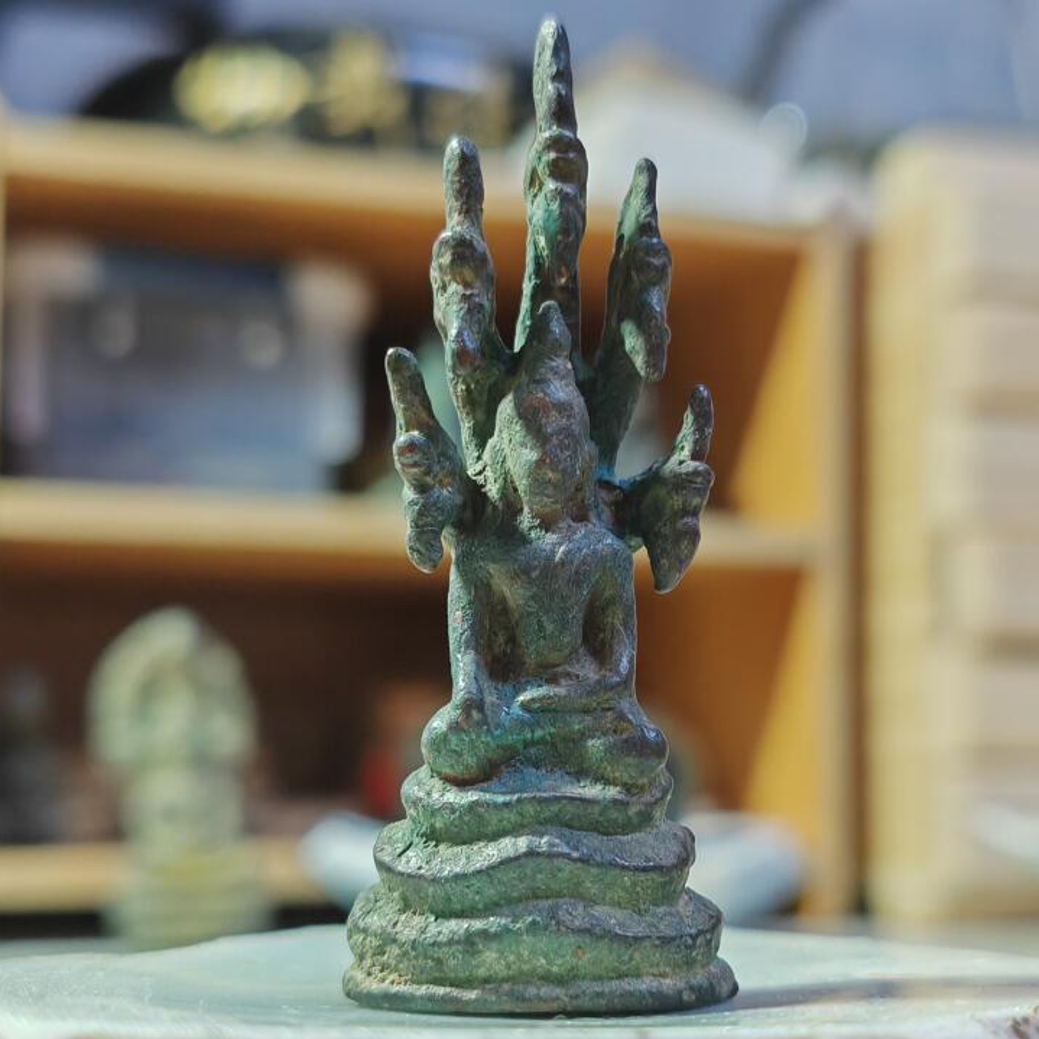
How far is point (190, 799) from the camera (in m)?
0.323
